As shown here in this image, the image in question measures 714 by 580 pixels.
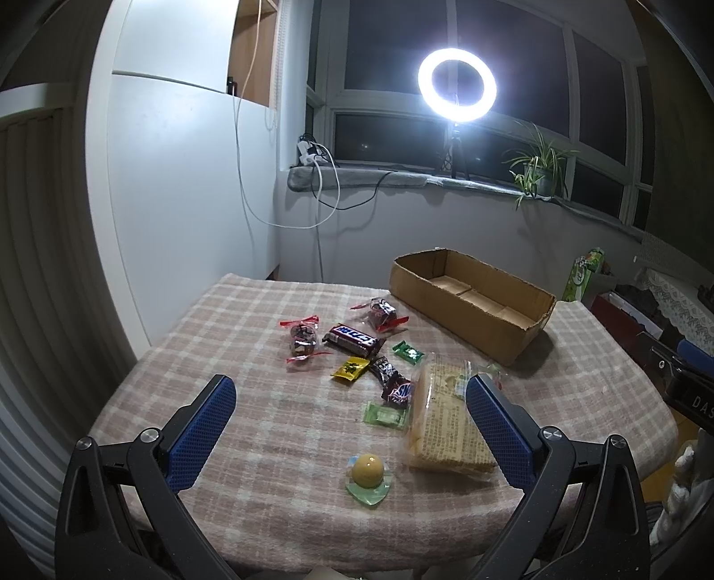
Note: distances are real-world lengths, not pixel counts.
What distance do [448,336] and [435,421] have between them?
199mm

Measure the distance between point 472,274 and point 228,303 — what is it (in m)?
0.450

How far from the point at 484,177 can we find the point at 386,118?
0.657m

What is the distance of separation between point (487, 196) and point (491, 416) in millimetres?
835

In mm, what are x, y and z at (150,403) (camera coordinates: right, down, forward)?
(-225, 120, 228)

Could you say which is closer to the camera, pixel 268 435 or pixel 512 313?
pixel 268 435

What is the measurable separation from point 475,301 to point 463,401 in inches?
11.54

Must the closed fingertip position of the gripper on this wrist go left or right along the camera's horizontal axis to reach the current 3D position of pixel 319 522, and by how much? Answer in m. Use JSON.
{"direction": "left", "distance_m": 0.024}

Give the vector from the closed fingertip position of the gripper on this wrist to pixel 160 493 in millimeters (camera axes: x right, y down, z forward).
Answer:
(-45, 11, -91)

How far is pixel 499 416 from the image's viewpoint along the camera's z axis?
76mm

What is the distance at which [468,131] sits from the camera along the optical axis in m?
1.245

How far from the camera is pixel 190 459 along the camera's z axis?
0.207 feet

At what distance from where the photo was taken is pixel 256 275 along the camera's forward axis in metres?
0.726

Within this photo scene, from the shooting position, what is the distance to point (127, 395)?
22.9 cm

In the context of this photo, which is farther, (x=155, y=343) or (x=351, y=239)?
(x=351, y=239)

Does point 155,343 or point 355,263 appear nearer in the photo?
point 155,343

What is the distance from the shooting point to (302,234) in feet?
2.816

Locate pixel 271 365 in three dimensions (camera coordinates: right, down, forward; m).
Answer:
(-0.096, 0.081, 0.308)

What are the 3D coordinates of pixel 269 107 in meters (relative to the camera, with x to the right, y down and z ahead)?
(-0.245, -0.557, 0.643)

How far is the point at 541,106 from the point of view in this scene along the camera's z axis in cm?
108.2

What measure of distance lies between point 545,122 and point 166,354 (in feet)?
6.644

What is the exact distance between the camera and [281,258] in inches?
35.53

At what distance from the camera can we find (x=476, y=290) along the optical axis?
497mm

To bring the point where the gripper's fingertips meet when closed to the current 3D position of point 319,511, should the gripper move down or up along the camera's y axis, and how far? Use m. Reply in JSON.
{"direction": "down", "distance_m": 0.128}

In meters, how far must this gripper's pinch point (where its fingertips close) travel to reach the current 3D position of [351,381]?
0.174

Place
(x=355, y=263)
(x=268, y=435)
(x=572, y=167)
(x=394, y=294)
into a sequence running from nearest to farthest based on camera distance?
(x=268, y=435)
(x=394, y=294)
(x=355, y=263)
(x=572, y=167)

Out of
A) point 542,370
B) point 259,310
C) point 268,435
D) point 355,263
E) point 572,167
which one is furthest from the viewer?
point 572,167
